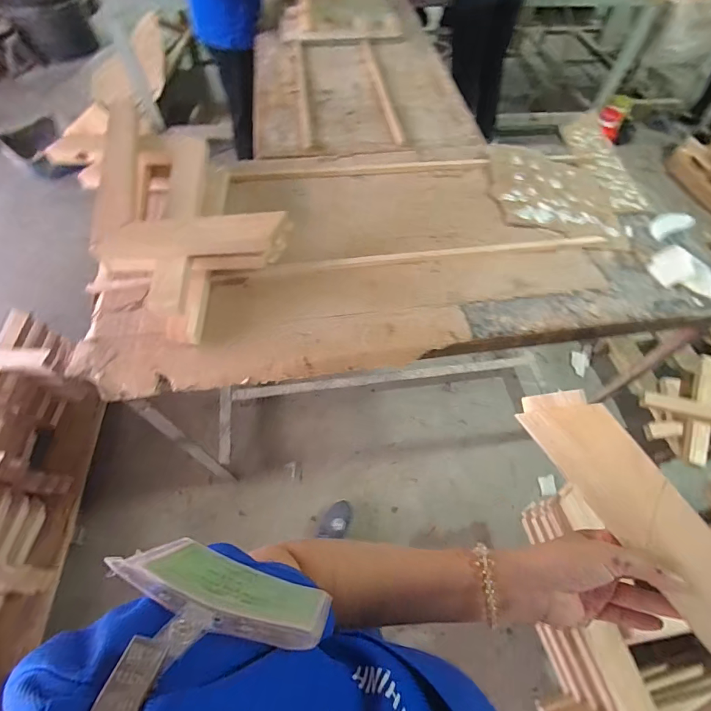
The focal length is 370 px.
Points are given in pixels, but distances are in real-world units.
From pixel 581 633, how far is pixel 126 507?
1248 millimetres

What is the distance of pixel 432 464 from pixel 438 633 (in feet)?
1.542

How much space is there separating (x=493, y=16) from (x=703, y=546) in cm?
206.6

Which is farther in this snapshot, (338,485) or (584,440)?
(338,485)

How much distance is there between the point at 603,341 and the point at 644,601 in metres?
1.378

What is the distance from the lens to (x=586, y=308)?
706 mm

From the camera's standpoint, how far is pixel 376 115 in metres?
1.018

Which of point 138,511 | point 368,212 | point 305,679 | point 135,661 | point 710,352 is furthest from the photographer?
point 710,352

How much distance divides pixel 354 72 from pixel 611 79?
1748mm

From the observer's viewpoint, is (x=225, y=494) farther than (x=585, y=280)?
Yes

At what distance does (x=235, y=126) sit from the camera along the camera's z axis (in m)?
1.520

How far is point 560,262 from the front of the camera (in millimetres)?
742

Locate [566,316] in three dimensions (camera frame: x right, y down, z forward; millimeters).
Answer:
(388, -72, 685)

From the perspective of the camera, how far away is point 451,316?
0.682m

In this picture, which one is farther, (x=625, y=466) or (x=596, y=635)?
(x=596, y=635)

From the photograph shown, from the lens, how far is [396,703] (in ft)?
0.559

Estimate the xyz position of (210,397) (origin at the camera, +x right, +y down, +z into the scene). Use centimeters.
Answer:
(-55.3, 16.0, 142.1)

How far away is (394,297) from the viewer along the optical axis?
718 millimetres

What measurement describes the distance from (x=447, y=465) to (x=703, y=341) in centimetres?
108.1

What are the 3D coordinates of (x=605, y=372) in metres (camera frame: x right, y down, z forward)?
(0.977, 0.066, 1.460)

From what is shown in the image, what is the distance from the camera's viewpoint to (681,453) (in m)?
1.181

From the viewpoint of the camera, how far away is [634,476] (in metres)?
0.311

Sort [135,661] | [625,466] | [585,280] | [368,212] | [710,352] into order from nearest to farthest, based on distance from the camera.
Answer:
[135,661]
[625,466]
[585,280]
[368,212]
[710,352]
